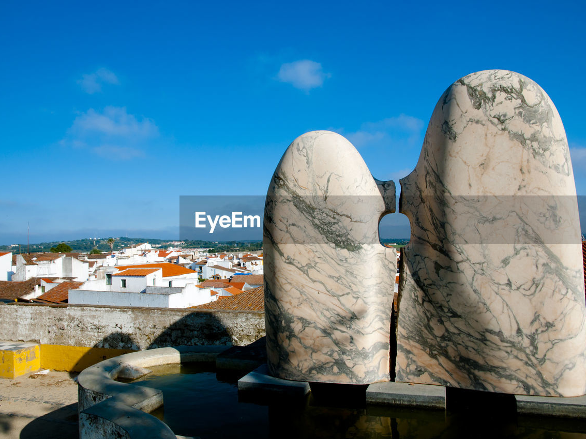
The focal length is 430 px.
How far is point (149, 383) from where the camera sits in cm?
541

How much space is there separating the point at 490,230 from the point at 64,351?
987 cm

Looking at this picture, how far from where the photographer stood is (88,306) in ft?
31.2

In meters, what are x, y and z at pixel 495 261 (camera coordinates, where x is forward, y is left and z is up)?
(4.10, -1.90, -0.40)

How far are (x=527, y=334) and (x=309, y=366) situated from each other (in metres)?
2.11

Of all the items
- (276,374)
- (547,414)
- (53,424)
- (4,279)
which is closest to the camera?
(547,414)

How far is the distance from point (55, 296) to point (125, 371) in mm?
19188

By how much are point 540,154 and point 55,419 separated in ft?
32.4

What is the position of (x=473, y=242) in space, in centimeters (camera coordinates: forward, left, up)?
(416, -172, -22)

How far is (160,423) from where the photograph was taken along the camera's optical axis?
3.48 metres

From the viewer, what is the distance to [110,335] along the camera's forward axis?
9.36m

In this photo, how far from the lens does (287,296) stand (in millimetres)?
4637

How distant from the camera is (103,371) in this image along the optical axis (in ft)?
16.8

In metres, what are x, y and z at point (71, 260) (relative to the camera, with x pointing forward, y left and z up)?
(38.35, 20.08, -3.73)

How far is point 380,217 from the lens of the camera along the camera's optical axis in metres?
4.76

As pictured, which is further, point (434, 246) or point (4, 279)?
point (4, 279)

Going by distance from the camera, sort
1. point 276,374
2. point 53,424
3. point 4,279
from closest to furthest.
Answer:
point 276,374, point 53,424, point 4,279

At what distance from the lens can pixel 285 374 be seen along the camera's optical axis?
4675mm

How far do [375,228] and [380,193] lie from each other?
1.31 ft

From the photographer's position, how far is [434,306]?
439 centimetres

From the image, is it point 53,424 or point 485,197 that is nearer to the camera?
point 485,197

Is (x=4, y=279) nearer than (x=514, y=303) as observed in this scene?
No

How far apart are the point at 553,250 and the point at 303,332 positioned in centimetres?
250
